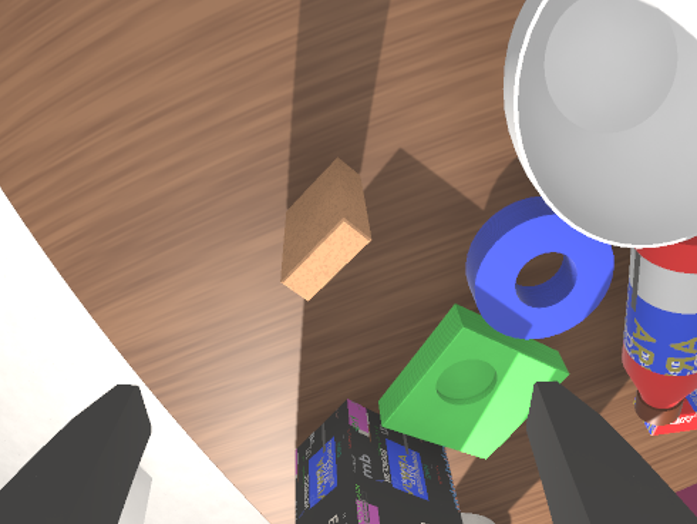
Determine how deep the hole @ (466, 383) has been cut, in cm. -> 0.5
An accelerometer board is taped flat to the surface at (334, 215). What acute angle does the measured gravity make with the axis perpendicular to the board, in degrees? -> 89
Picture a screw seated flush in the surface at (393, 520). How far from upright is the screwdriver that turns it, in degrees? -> 90
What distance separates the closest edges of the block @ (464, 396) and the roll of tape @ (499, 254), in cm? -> 0.5
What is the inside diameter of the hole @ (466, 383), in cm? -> 3.3
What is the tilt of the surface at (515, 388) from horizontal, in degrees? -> 0
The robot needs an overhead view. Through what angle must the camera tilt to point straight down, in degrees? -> 32
